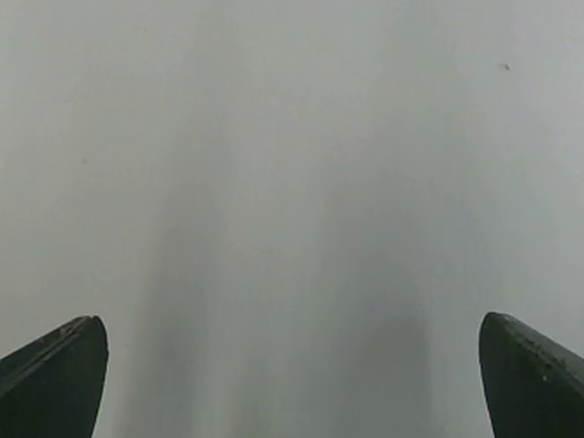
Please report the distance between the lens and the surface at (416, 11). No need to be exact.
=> 22 centimeters
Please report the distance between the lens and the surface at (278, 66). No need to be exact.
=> 22 centimeters
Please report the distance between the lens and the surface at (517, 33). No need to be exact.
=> 21 centimeters
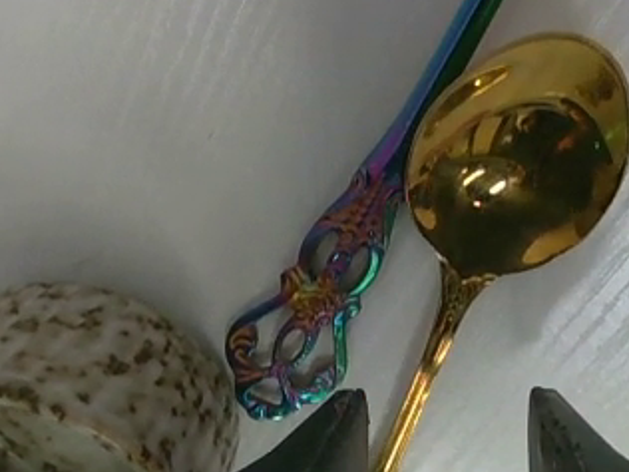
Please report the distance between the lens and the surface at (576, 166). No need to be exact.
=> 12 centimeters
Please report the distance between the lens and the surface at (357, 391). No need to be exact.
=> 15 centimeters
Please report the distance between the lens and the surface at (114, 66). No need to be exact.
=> 14 centimeters
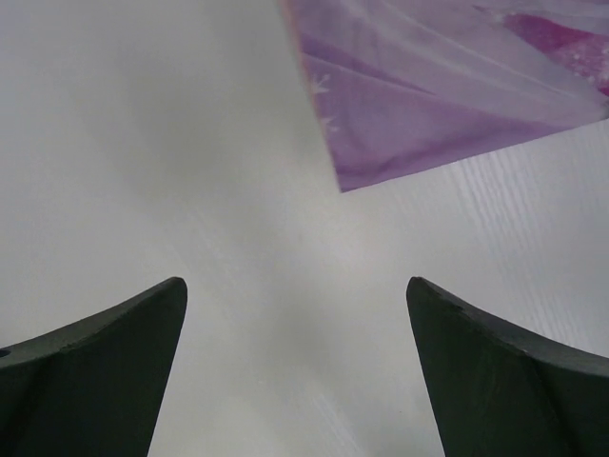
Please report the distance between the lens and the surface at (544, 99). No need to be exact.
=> 22 centimeters
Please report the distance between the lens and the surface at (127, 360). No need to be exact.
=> 10 centimeters
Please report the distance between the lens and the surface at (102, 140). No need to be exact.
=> 28 centimeters
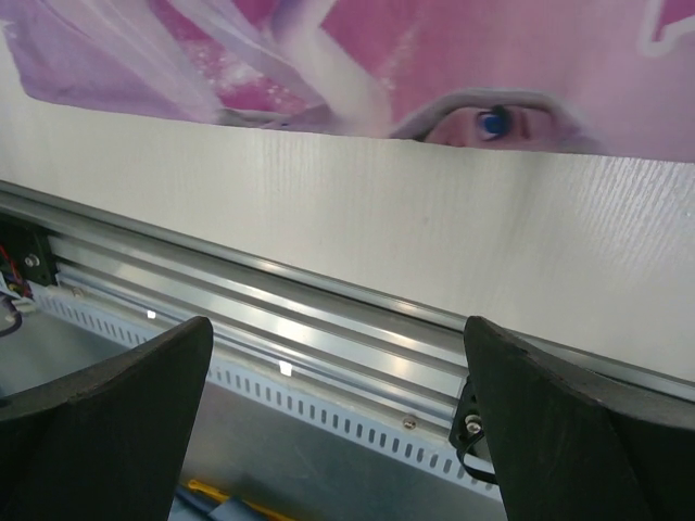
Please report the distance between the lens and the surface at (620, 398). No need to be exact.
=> 8 centimeters
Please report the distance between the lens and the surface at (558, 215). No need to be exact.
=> 21 centimeters
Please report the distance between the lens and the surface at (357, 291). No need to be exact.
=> 29 centimeters
